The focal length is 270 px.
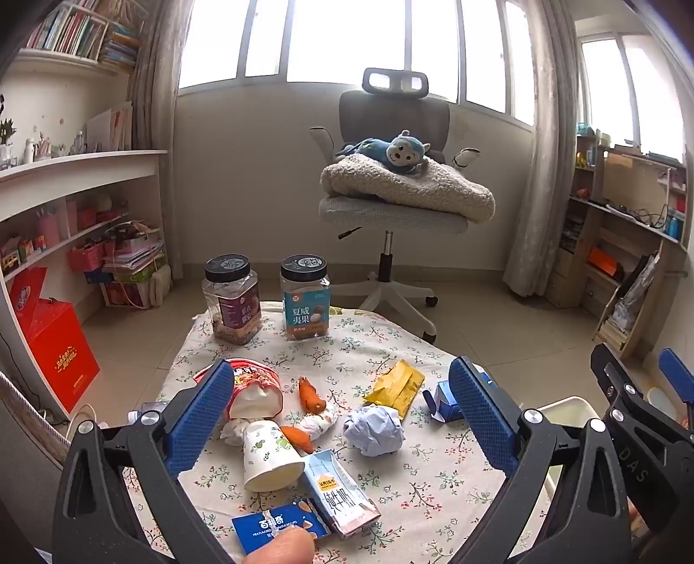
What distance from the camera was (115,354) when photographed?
758 millimetres

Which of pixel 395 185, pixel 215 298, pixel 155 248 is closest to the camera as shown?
pixel 215 298

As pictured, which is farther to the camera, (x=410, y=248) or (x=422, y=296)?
(x=410, y=248)

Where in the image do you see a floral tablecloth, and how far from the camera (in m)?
(417, 477), 0.286 m

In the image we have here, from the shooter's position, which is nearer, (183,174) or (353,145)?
(353,145)

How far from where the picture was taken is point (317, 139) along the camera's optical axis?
88.3 cm

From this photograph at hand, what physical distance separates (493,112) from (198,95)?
1.658m

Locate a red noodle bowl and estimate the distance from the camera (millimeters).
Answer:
[256, 380], 340 millimeters

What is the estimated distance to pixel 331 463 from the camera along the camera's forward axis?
0.946 feet

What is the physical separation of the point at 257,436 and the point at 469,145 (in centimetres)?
160.2

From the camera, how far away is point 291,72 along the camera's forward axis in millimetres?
1028

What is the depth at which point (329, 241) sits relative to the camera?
142.5cm

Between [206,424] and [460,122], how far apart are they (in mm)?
1628

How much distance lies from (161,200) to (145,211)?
117 millimetres

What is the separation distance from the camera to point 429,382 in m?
0.462

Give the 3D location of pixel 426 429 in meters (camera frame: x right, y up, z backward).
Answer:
(0.133, -0.223, -0.363)

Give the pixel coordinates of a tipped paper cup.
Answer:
(269, 456)

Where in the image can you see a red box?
(57,352)

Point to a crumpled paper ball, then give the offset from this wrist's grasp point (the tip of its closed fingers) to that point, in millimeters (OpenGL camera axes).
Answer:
(375, 430), offset (44, -146, -173)

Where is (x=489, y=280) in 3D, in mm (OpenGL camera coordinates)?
(977, 46, -1585)

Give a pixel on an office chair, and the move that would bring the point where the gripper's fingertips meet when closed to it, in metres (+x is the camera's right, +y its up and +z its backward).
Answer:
(391, 208), offset (0.144, 0.264, -0.619)

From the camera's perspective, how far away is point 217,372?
0.100m

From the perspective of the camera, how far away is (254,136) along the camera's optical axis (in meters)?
1.141
